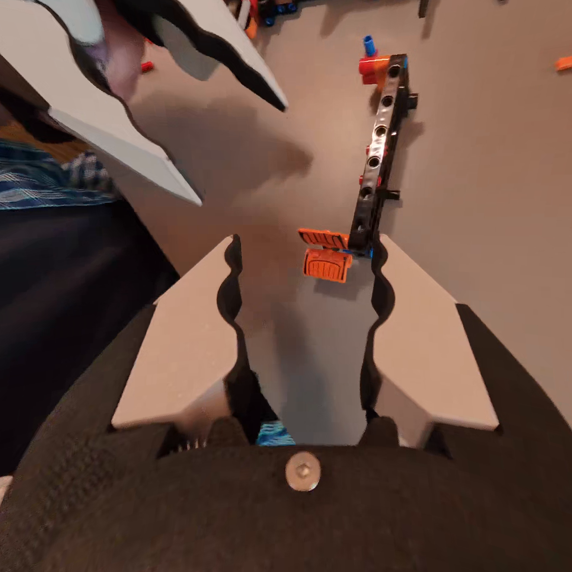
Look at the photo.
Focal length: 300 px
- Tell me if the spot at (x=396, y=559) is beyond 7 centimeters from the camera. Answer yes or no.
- No
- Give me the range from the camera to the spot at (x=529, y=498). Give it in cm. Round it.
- The camera is 5 centimeters from the spot at (x=529, y=498).
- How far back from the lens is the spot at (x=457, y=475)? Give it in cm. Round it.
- Around 5 centimeters.
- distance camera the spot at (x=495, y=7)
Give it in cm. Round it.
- Depth: 14 centimeters.
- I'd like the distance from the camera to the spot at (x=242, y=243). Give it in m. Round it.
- The spot at (x=242, y=243) sits about 0.19 meters away.
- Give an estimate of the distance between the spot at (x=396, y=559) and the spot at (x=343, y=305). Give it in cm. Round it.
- roughly 12 centimeters
